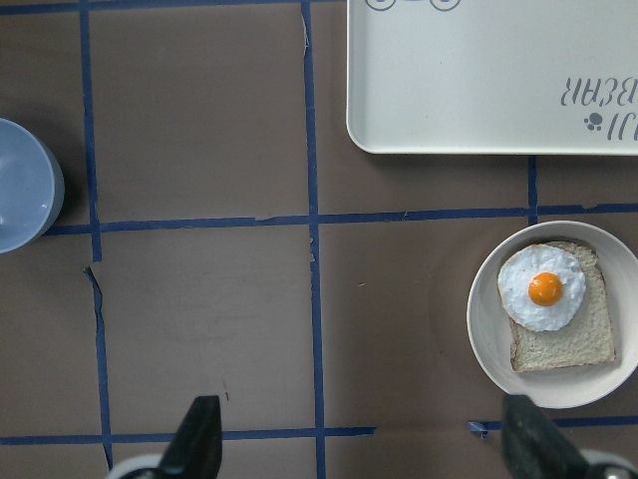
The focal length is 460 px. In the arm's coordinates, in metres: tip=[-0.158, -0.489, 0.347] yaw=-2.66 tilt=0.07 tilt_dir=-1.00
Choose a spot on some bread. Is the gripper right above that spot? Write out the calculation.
Bread: pixel (581, 343)
Spot straight below the gripper: (335, 280)
Error right in the picture ≈ 0.264 m
Error up in the picture ≈ -0.069 m
Picture right, in the arm's axes = (cos(yaw), sin(yaw)) = (cos(-2.66), sin(-2.66)) = (-0.886, -0.463)
Picture up, in the arm's axes = (-sin(yaw), cos(yaw)) = (0.463, -0.886)
Move = error right × picture right + error up × picture up = 0.264 × (-0.886, -0.463) + (-0.069) × (0.463, -0.886) = (-0.266, -0.061) m
Goal = tip + move = (-0.158, -0.489) + (-0.266, -0.061) = (-0.424, -0.550) m
Length of the move = √((-0.266)² + (-0.061)²) = 0.273 m
Lined up (within 0.02 m)? 0.273 ≥ 0.02, so no
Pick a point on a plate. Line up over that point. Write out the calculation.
Plate: pixel (572, 386)
Spot straight below the gripper: (335, 280)
Error right in the picture ≈ 0.259 m
Error up in the picture ≈ -0.118 m
Picture right, in the arm's axes = (cos(yaw), sin(yaw)) = (cos(-2.66), sin(-2.66)) = (-0.886, -0.463)
Picture up, in the arm's axes = (-sin(yaw), cos(yaw)) = (0.463, -0.886)
Move = error right × picture right + error up × picture up = 0.259 × (-0.886, -0.463) + (-0.118) × (0.463, -0.886) = (-0.284, -0.015) m
Goal = tip + move = (-0.158, -0.489) + (-0.284, -0.015) = (-0.442, -0.504) m
Length of the move = √((-0.284)² + (-0.015)²) = 0.284 m
Already lined up (within 0.02 m)? 0.284 ≥ 0.02, so no
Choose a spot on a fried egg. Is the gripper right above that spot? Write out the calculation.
Fried egg: pixel (541, 279)
Spot straight below the gripper: (335, 280)
Error right in the picture ≈ 0.213 m
Error up in the picture ≈ 0.002 m
Picture right, in the arm's axes = (cos(yaw), sin(yaw)) = (cos(-2.66), sin(-2.66)) = (-0.886, -0.463)
Picture up, in the arm's axes = (-sin(yaw), cos(yaw)) = (0.463, -0.886)
Move = error right × picture right + error up × picture up = 0.213 × (-0.886, -0.463) + 0.002 × (0.463, -0.886) = (-0.188, -0.100) m
Goal = tip + move = (-0.158, -0.489) + (-0.188, -0.100) = (-0.346, -0.589) m
Length of the move = √((-0.188)² + (-0.100)²) = 0.213 m
Lined up (within 0.02 m)? 0.213 ≥ 0.02, so no
